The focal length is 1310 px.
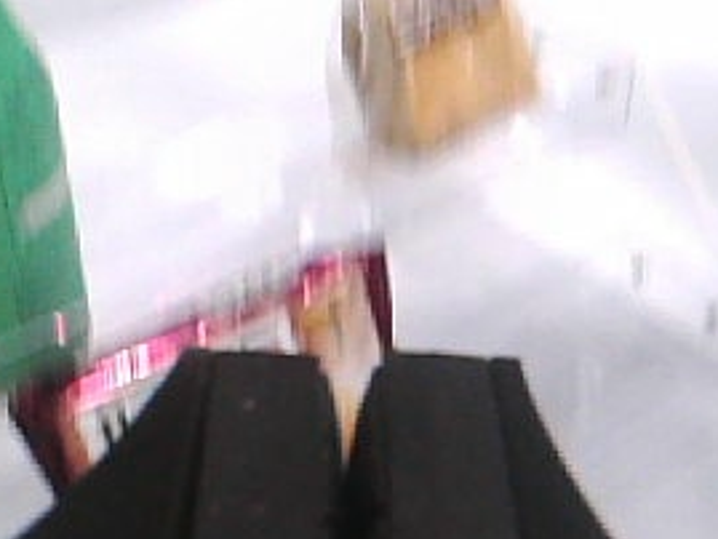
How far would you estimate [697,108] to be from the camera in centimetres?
78.7

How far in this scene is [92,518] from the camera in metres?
0.089

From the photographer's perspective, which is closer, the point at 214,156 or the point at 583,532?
the point at 583,532

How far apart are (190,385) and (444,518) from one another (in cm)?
2.7

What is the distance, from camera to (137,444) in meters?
0.099

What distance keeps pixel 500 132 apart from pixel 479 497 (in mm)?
477

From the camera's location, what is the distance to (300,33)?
2.849ft

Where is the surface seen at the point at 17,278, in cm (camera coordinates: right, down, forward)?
(-11.0, 0.3, 42.4)

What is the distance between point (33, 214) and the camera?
414mm

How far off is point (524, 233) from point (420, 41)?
7.77 inches

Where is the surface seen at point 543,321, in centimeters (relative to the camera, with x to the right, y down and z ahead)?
(8.9, 2.5, 63.8)

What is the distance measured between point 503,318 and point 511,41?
0.150 metres

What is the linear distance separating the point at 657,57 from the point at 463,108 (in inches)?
13.08

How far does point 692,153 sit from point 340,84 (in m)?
0.276

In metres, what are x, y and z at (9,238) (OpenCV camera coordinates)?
(-0.110, -0.010, 0.413)

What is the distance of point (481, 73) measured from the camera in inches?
21.53

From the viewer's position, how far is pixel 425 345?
2.063 ft

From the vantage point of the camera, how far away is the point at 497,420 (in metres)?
0.104

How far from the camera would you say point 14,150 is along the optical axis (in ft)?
1.302
